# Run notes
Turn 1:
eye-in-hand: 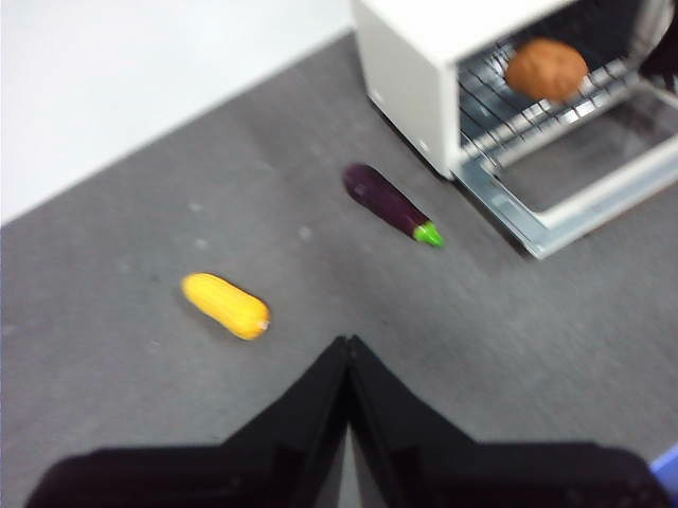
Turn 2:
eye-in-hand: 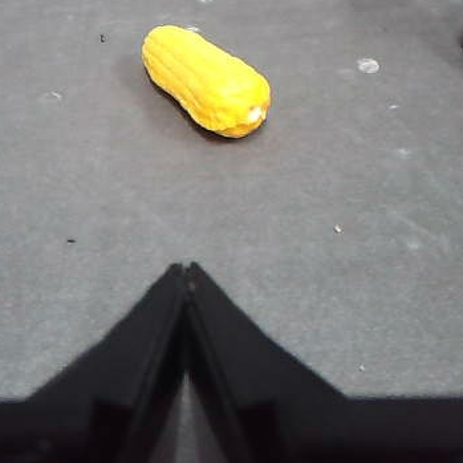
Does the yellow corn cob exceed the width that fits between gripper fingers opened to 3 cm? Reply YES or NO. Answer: YES
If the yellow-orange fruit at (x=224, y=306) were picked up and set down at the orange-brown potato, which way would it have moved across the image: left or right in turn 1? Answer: right
